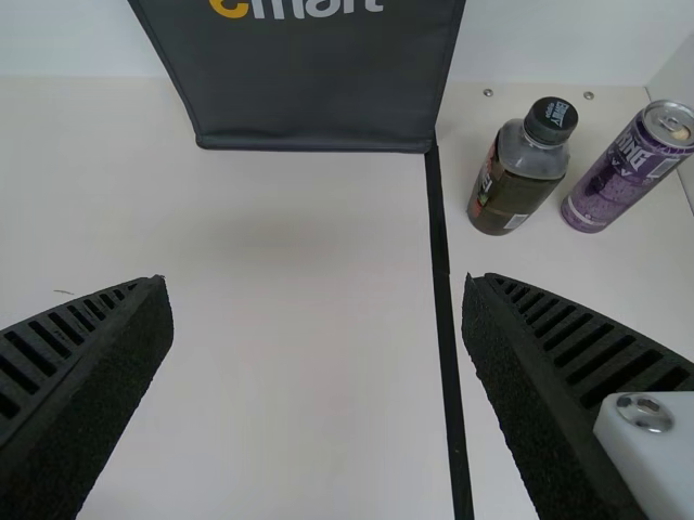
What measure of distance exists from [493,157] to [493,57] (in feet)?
0.822

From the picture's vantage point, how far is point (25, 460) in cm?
6.1

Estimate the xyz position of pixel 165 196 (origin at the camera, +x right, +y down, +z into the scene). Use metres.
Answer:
(-0.220, -0.076, 0.511)

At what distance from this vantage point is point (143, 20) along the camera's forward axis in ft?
1.269

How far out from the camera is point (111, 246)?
0.481 meters

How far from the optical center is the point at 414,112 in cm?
49.3

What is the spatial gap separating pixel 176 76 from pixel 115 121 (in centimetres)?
16.6

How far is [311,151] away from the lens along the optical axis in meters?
0.542

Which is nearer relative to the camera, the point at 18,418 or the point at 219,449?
the point at 18,418

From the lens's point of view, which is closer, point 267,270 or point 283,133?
point 267,270

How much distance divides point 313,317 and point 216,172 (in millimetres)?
225

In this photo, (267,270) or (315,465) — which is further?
(267,270)

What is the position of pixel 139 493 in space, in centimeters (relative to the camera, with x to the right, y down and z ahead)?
(-18.7, 20.9, 37.7)

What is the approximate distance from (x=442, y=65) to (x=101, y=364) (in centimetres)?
44.0

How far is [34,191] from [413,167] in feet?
1.527

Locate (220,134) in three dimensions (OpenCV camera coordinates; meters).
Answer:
(-0.160, -0.157, 0.533)

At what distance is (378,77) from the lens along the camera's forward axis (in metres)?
0.448

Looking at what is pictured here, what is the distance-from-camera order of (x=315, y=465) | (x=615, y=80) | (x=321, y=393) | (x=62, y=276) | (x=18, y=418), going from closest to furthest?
(x=18, y=418), (x=315, y=465), (x=321, y=393), (x=62, y=276), (x=615, y=80)

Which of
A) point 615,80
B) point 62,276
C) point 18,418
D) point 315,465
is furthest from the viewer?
point 615,80

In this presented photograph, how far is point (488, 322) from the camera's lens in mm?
96

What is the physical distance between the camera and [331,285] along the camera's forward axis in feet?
1.529

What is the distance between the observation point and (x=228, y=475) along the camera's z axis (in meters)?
0.385

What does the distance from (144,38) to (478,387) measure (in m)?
0.585
